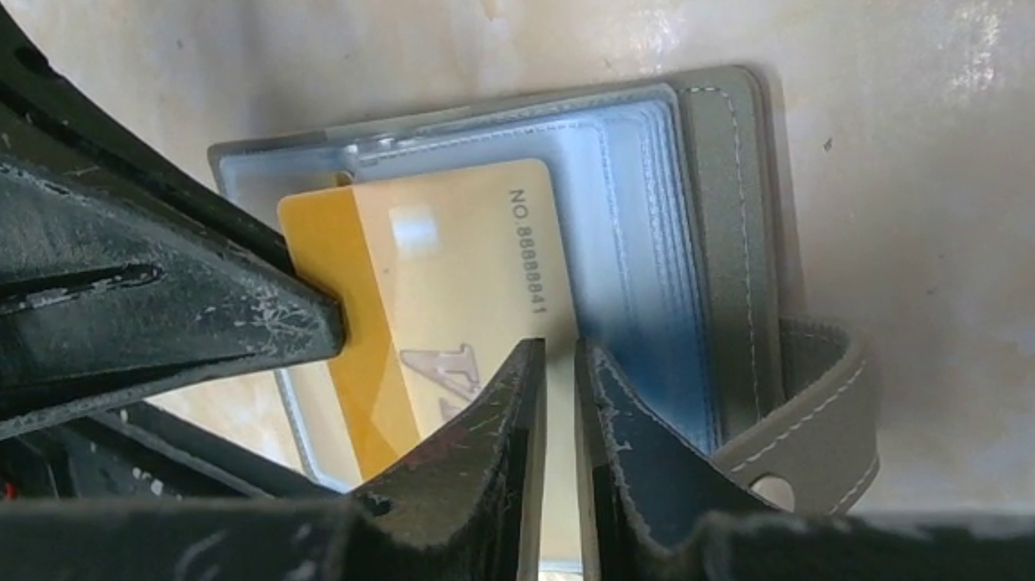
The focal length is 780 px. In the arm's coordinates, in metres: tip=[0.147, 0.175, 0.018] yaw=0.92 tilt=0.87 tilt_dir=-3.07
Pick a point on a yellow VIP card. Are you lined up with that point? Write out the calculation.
Yellow VIP card: pixel (431, 247)
Where the gripper would land if lowered straight down: (564, 350)
Gap right in the image ~ -0.025 m
Gap up in the image ~ 0.019 m
Image right, in the arm's axes = (cos(yaw), sin(yaw)) = (cos(0.92), sin(0.92)) = (0.606, 0.796)
Image up, in the arm's axes = (-sin(yaw), cos(yaw)) = (-0.796, 0.606)
Move = gap right * image right + gap up * image up = -0.025 * (0.606, 0.796) + 0.019 * (-0.796, 0.606) = (-0.030, -0.008) m
Target = tip + move = (0.147, 0.175) + (-0.030, -0.008) = (0.117, 0.167) m
Length of the move = sqrt((-0.030)**2 + (-0.008)**2) = 0.031 m
Lined up (within 0.02 m)? 0.031 >= 0.02, so no
